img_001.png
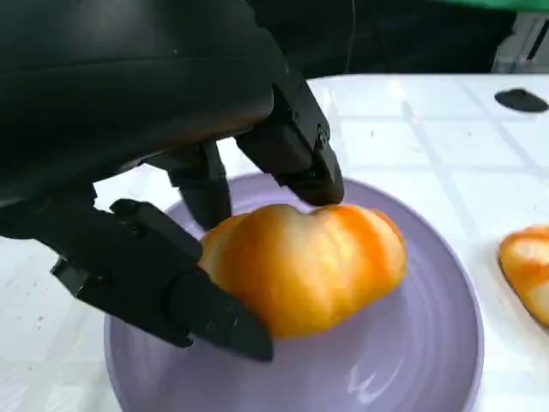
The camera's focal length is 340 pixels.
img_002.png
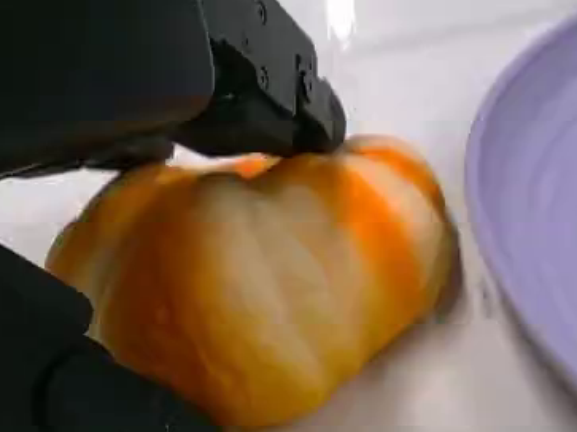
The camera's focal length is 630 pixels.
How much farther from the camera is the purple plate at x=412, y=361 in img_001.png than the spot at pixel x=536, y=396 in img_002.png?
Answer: 3.8 cm
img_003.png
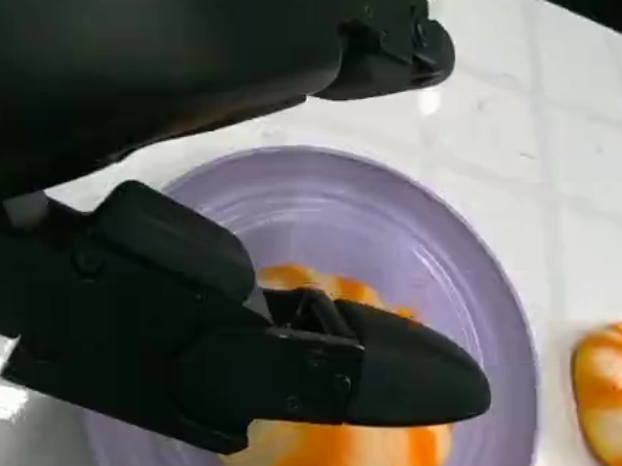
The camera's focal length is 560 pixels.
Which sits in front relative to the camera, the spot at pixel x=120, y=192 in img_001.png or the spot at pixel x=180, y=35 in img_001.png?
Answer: the spot at pixel x=180, y=35 in img_001.png
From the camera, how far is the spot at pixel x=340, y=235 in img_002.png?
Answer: around 14.1 cm
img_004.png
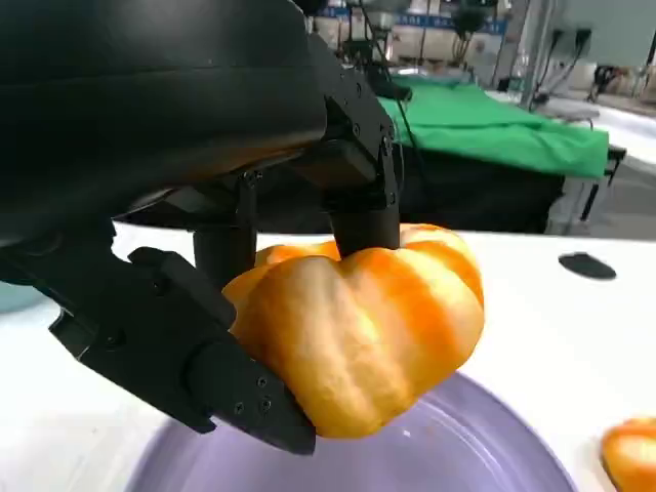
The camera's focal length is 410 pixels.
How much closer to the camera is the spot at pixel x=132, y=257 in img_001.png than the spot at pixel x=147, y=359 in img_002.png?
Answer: 4.3 cm
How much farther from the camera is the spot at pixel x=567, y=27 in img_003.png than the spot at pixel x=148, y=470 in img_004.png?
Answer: 27.6 cm
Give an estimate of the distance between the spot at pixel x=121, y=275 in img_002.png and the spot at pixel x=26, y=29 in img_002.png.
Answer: around 7.3 cm
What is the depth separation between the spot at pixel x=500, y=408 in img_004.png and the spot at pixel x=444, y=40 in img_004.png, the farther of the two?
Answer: around 284.1 cm
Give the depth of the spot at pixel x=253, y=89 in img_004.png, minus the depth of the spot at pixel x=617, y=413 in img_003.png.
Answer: -18.6 cm
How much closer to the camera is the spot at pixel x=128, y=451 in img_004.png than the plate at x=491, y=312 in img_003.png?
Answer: 6.7 cm
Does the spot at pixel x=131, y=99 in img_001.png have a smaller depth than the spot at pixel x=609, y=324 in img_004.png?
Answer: yes
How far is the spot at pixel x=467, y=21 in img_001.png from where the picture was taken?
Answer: around 57.0 cm
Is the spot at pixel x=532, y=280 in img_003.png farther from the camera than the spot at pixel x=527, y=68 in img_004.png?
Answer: no
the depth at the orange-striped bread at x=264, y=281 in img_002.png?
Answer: around 13.0 cm
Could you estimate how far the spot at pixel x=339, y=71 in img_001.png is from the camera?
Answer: around 61.4 cm
